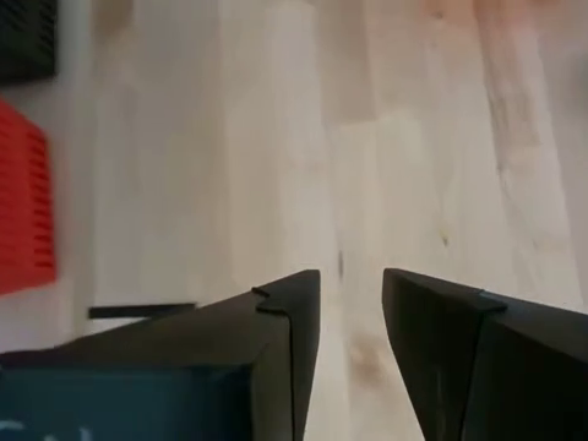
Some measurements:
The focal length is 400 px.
The point at (461, 358): less than 4.2 centimetres from camera?
A. No
B. Yes
=> A
The point at (113, 158): less than 80 centimetres from camera?
A. No
B. Yes
=> B
The point at (145, 278): less than 30 centimetres from camera?
A. Yes
B. No
=> B
The point at (301, 50): less than 100 centimetres from camera?
A. Yes
B. No
=> A
